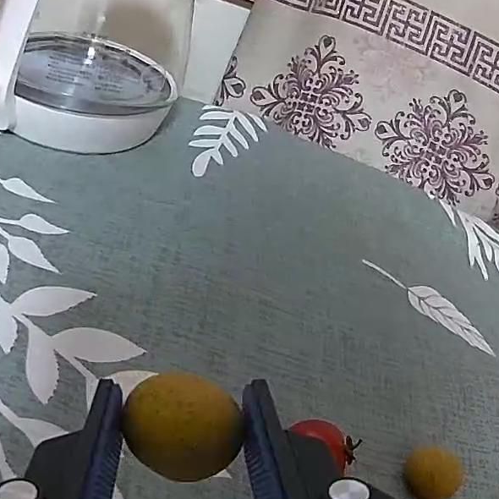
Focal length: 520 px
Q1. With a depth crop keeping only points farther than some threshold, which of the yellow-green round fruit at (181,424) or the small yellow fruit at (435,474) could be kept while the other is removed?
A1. the small yellow fruit

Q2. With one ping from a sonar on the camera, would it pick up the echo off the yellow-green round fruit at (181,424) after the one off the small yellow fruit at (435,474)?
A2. no

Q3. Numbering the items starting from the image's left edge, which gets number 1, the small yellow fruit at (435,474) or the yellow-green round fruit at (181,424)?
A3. the yellow-green round fruit

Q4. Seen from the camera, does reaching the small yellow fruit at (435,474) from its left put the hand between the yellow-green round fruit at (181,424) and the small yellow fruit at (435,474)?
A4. yes

